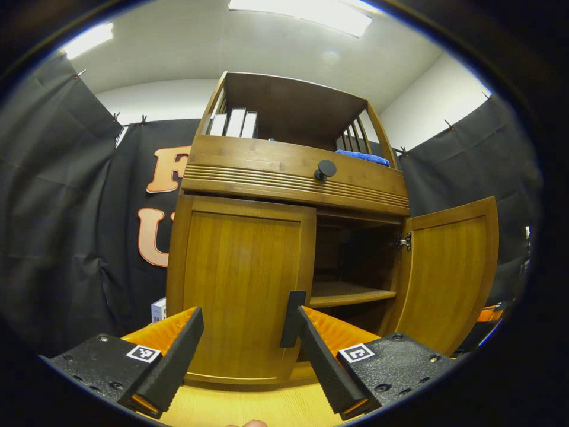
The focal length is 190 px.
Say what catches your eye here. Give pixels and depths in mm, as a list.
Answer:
- wooden shoe cabinet (287,178): 363 mm
- blue cloth (363,156): 471 mm
- round dark knob (324,168): 350 mm
- white box (159,310): 399 mm
- shelf (349,293): 446 mm

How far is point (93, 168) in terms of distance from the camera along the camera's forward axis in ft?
1.819

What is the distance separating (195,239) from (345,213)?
1.002ft

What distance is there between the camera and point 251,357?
0.268 m

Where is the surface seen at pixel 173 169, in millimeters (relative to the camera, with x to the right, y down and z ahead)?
(-539, -255, 797)

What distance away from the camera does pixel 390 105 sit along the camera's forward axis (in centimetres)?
145.4

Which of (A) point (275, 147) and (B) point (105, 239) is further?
(B) point (105, 239)

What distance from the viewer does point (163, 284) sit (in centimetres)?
70.7

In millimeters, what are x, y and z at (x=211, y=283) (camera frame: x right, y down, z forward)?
(-120, 136, 284)

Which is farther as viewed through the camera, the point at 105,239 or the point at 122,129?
the point at 122,129

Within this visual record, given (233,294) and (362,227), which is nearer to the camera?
(233,294)

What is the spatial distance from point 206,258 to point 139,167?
86.6 centimetres

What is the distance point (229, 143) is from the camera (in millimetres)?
359

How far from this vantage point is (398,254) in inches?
16.85

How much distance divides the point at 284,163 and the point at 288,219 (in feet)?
0.426

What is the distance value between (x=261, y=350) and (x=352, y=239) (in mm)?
528

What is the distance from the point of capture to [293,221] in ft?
1.143

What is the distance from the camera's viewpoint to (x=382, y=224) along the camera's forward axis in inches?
18.40
